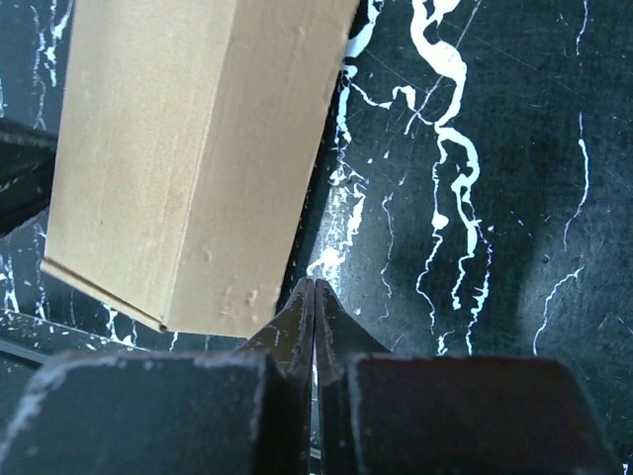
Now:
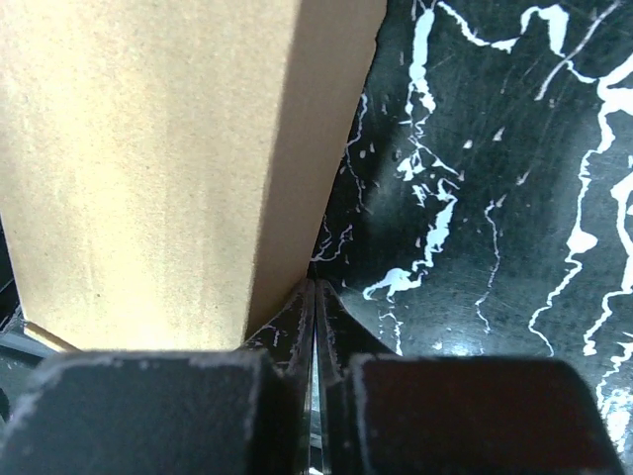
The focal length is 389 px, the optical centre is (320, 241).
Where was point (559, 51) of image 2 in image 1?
[413, 108]
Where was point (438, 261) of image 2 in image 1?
[355, 241]
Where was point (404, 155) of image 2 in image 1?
[333, 169]
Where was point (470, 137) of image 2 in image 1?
[371, 156]
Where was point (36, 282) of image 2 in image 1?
[82, 236]
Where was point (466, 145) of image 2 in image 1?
[369, 162]
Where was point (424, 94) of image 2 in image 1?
[345, 132]
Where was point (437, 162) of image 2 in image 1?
[353, 173]
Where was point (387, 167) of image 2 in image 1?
[323, 177]
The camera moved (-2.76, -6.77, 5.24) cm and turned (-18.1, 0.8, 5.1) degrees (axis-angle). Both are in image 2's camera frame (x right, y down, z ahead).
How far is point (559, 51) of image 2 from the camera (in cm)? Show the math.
In image 1: (413, 108)
Lens distortion: small
Without the rotation = (413, 108) rotated by (18.1, -0.8, -5.1) degrees = (404, -61)
Shift in x = 404 − 559 = -155 px
Pixels from centre = 404 − 320 = 84 px
Depth = (focal length × move right − pixels from centre × move ahead) ÷ shift = (389 × (-2.76) − 84 × 5.24) ÷ (-155) = (-1073.64 − 440.16) ÷ (-155) = -1513.8 ÷ (-155) = 9.8 cm
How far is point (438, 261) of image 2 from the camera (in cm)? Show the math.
In image 1: (355, 241)
Lens distortion: small
Without the rotation = (355, 241) rotated by (18.1, -0.8, -5.1) degrees = (345, 111)
Shift in y = 111 − 261 = -150 px
Pixels from centre = 111 − 241 = -130 px
Depth = (focal length × move down − pixels from centre × move ahead) ÷ shift = (389 × (-6.77) − (-130) × 5.24) ÷ (-150) = (-2633.53 − (-681.2)) ÷ (-150) = -1952.33 ÷ (-150) = 13.0 cm
